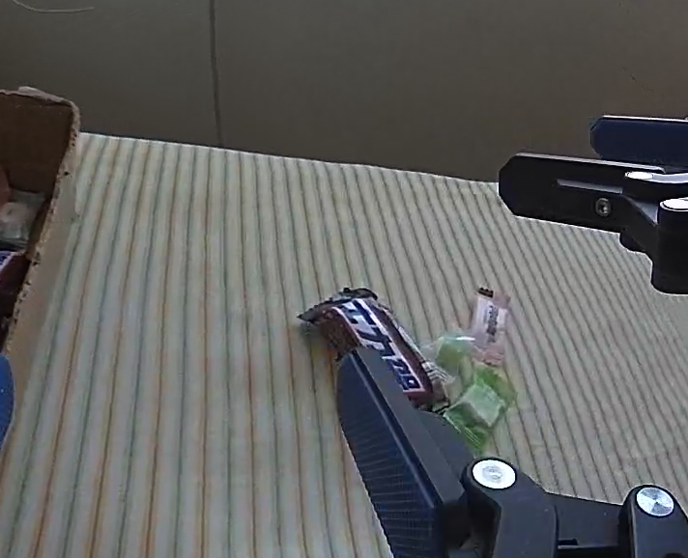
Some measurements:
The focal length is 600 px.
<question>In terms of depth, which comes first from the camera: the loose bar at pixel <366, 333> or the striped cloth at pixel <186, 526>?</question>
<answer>striped cloth</answer>
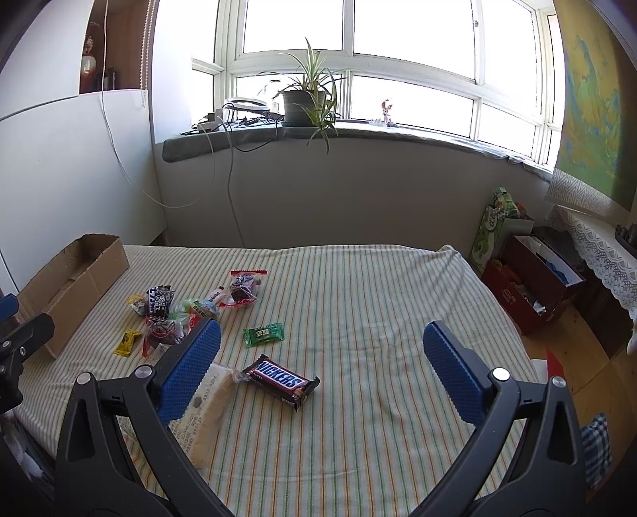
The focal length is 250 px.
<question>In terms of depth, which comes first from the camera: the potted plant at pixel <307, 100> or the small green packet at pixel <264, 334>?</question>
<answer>small green packet</answer>
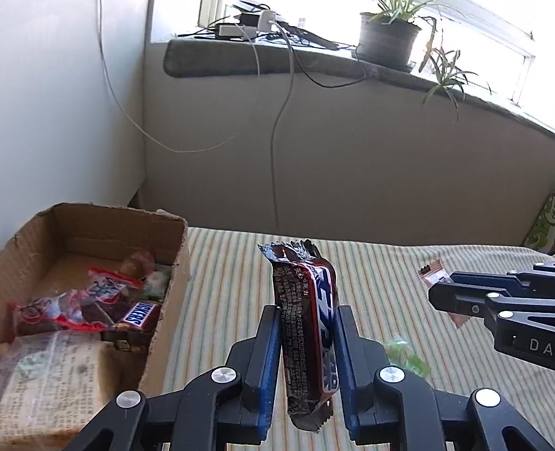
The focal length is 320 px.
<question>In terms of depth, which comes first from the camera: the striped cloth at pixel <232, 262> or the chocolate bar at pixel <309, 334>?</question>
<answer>chocolate bar</answer>
